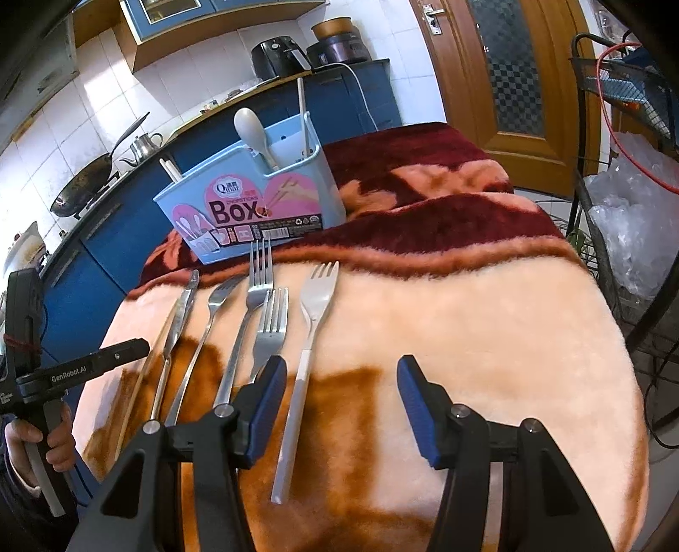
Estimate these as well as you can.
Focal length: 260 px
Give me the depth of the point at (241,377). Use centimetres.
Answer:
15.7
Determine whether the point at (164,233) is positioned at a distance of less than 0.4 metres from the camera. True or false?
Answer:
false
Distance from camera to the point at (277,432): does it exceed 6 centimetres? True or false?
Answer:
true
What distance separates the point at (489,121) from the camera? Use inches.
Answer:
36.1
